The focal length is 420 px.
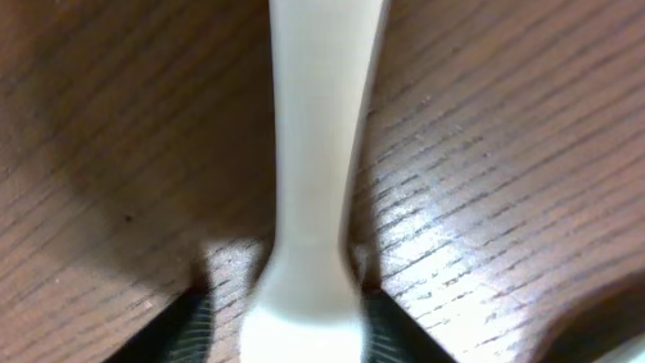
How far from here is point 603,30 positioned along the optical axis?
72 mm

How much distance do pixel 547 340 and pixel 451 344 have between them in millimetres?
23

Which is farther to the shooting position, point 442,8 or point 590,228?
point 590,228

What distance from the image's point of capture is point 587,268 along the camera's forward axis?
0.096 meters

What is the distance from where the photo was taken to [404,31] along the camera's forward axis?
0.229 feet

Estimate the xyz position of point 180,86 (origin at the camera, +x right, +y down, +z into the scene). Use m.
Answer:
(-0.025, -0.017, 0.071)

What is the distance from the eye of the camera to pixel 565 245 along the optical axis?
3.65 inches

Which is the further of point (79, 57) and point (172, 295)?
point (172, 295)

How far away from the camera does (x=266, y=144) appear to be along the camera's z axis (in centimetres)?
7.7

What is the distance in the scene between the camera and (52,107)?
71 mm

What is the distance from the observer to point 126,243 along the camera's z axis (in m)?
0.086

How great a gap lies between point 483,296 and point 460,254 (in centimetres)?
1.4

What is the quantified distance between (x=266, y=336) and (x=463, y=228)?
1.94 inches

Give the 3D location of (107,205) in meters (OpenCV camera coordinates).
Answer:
(-0.044, 0.005, 0.081)

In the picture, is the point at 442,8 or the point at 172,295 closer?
the point at 442,8

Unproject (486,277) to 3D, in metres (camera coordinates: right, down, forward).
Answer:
(0.036, 0.021, 0.096)

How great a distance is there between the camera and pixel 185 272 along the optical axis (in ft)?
0.297

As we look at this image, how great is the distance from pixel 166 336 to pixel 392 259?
48mm

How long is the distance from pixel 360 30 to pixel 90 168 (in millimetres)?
57

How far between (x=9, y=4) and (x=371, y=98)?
0.063m

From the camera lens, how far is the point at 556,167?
0.275ft
